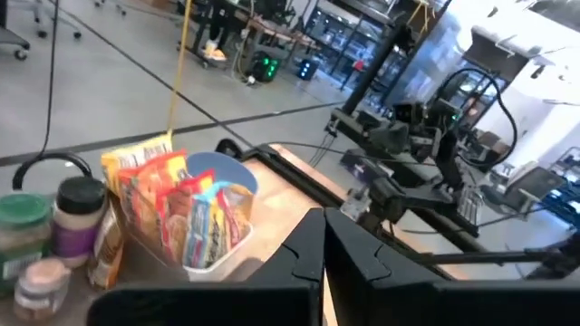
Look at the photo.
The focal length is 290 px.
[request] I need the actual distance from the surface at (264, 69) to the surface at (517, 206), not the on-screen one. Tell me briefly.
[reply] approx 4.08 meters
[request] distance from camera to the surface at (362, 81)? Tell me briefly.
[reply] Around 1.18 meters.
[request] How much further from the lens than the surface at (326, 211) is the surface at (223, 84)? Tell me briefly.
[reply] The surface at (223, 84) sits 3.86 meters further back.
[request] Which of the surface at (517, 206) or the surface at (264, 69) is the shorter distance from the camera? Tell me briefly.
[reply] Going with the surface at (517, 206).
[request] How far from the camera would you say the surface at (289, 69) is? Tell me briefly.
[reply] I'd estimate 5.39 meters.
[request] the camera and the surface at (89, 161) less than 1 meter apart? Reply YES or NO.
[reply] NO
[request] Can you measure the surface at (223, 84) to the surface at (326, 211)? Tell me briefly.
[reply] Around 4.13 meters, point to point.
